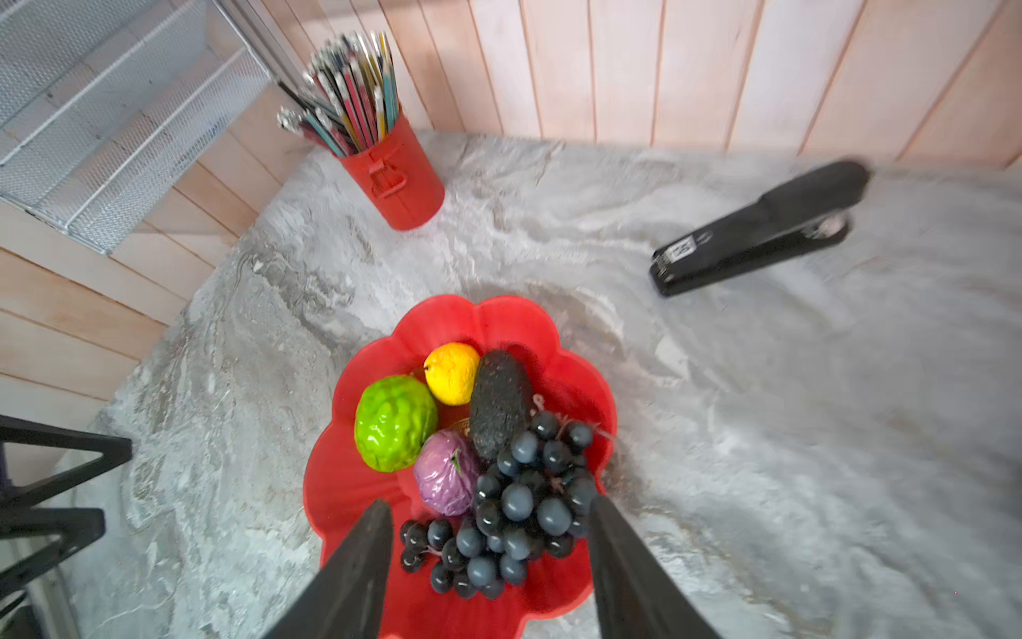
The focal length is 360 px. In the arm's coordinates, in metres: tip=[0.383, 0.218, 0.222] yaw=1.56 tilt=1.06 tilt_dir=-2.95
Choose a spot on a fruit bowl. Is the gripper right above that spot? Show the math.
Fruit bowl: at (342, 486)
Spot straight below the gripper: (561, 533)
Error right in the image ≈ -0.190 m
Error up in the image ≈ 0.038 m
Image right, in the arm's axes = (cos(yaw), sin(yaw)) = (cos(1.56), sin(1.56)) = (0.011, 1.000)
Image up, in the arm's axes = (-sin(yaw), cos(yaw)) = (-1.000, 0.011)
Move = error right * image right + error up * image up = -0.190 * (0.011, 1.000) + 0.038 * (-1.000, 0.011) = (-0.040, -0.190) m
Target = tip + move = (0.383, 0.218) + (-0.040, -0.190) = (0.343, 0.028) m
Distance to move = sqrt((-0.040)^2 + (-0.190)^2) = 0.194 m
Lined up (within 0.02 m)? 0.194 >= 0.02, so no
